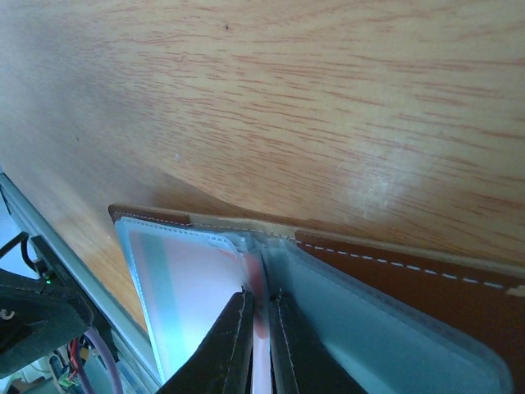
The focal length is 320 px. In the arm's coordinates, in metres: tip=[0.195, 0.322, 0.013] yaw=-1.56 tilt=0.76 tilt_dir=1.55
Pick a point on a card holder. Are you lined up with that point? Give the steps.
Card holder: at (374, 330)
Going straight down, the gripper lands at: (262, 309)
Gap right in the picture ≈ 0.031 m
Gap up in the picture ≈ 0.012 m (as if seen from straight overhead; perspective puts the point's pixel below the landing spot)
Picture right, in the arm's axes = (cos(yaw), sin(yaw)) = (cos(-1.56), sin(-1.56)) = (0.011, -1.000)
Picture up, in the arm's axes = (-sin(yaw), cos(yaw)) = (1.000, 0.011)
Move = gap right × picture right + gap up × picture up = 0.031 × (0.011, -1.000) + 0.012 × (1.000, 0.011) = (0.012, -0.031) m
Goal = tip + move = (0.195, 0.322) + (0.012, -0.031) = (0.207, 0.291) m
Distance to move = √(0.012² + (-0.031)²) = 0.033 m
Lined up (within 0.02 m)? 0.033 ≥ 0.02, so no
